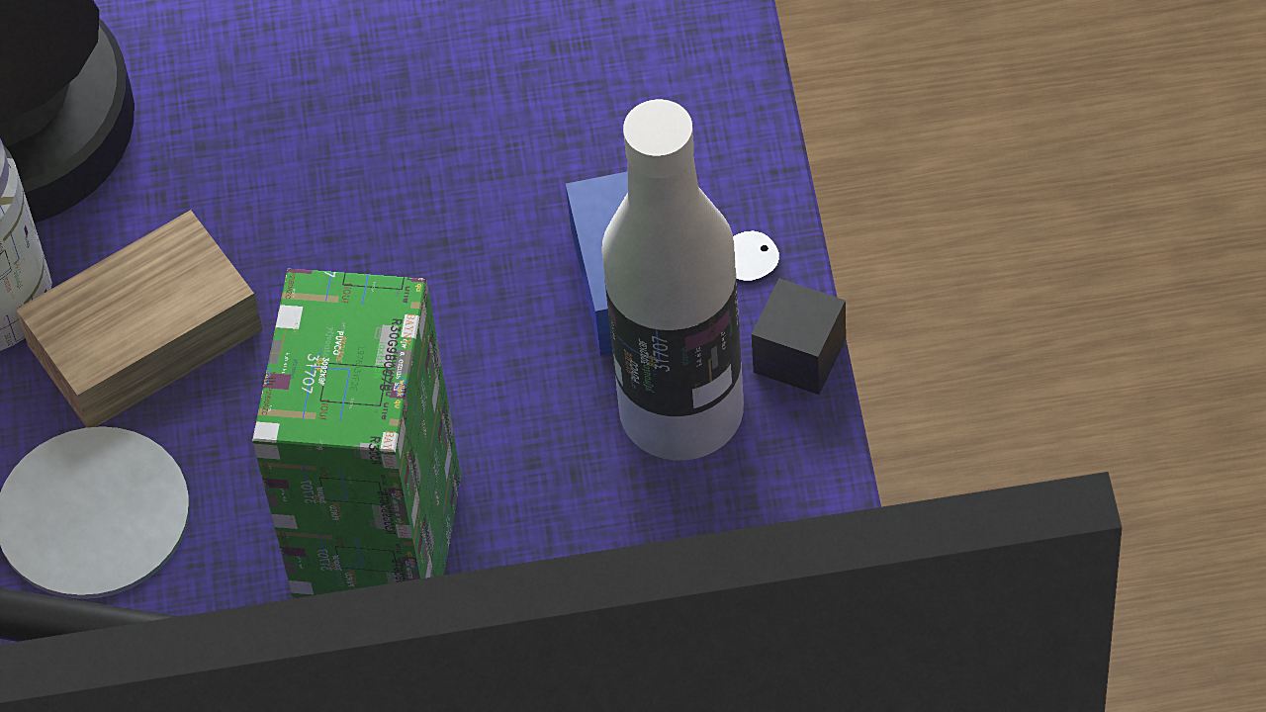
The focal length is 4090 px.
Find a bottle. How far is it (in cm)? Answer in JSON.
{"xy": [672, 296], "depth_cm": 183.1}
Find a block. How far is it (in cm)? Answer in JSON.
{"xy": [798, 336], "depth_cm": 194.3}
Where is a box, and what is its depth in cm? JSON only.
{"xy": [357, 433], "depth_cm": 176.5}
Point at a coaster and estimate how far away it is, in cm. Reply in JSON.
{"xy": [93, 512], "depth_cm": 194.7}
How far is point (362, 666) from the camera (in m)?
1.24
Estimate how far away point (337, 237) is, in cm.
203.0
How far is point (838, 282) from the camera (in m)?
3.12
